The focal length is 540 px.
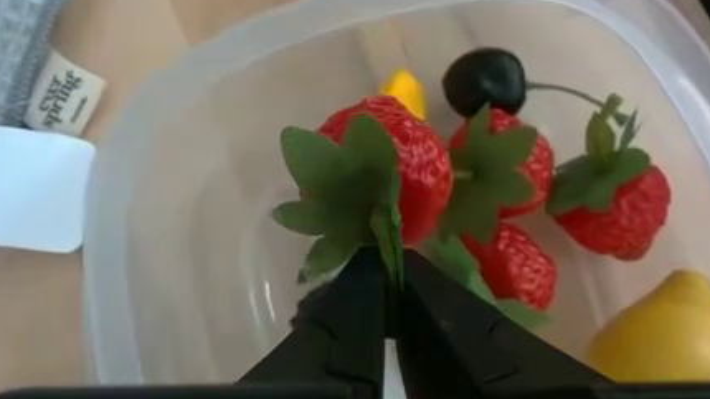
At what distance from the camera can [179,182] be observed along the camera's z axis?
16.9 centimetres

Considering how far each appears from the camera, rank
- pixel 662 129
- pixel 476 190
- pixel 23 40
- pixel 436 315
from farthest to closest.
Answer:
pixel 662 129
pixel 23 40
pixel 476 190
pixel 436 315

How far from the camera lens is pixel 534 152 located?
145mm

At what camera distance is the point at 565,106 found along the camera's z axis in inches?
7.33

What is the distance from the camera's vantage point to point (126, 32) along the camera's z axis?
0.573ft

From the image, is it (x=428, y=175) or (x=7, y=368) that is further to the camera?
(x=7, y=368)

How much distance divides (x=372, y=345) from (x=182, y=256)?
11.1cm

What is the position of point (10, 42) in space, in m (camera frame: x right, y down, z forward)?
(-0.108, -0.049, 0.163)

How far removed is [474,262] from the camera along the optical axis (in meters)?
0.129

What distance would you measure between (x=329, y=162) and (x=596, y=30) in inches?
5.24

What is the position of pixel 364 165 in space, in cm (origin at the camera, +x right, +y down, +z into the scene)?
(0.2, -0.7, 11.4)

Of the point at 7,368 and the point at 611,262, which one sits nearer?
the point at 7,368

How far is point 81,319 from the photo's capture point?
159 mm

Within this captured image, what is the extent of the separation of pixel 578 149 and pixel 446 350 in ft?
0.453

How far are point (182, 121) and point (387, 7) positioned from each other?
0.075m

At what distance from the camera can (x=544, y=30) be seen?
19.3 cm

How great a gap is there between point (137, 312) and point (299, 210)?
71 mm

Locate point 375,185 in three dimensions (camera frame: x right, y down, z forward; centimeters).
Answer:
(0.4, -0.3, 11.4)

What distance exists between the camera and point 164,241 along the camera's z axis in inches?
6.50

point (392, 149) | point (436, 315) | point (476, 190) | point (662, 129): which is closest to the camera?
point (436, 315)

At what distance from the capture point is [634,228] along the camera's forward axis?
149 millimetres

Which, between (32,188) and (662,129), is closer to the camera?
(32,188)

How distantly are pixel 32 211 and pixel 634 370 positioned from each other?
0.172 m
